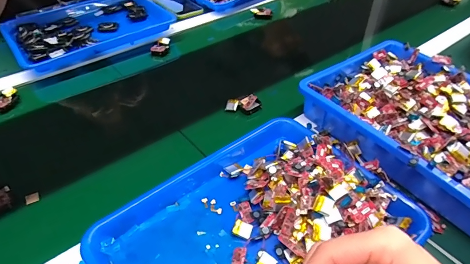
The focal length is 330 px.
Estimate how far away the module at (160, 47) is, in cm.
72.2
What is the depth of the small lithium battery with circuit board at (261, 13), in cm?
85.9
